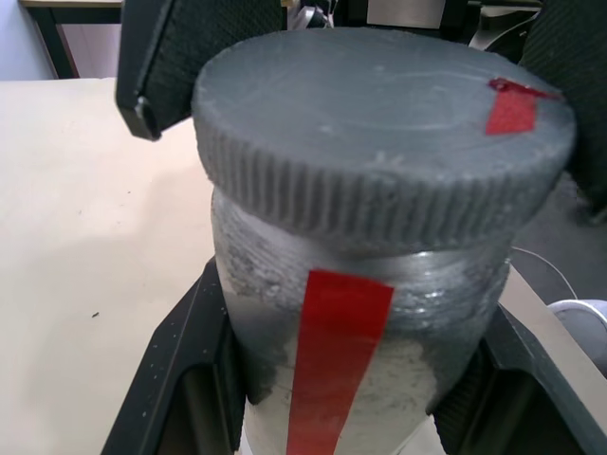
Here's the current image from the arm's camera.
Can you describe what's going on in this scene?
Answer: A close-up view shows a lidded container between the dark fingers of a gripper, above a pale tabletop. Pieces of tape are stuck to the container and its lid, and some other items are partly visible in the background.
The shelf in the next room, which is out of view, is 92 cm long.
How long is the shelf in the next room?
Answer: 92 cm long.
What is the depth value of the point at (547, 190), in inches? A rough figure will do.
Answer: 2 inches
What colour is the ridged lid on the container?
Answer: The ridged lid is grey.
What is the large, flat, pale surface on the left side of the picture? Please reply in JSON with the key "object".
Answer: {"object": "tabletop"}
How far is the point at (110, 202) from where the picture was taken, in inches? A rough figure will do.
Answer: 12 inches
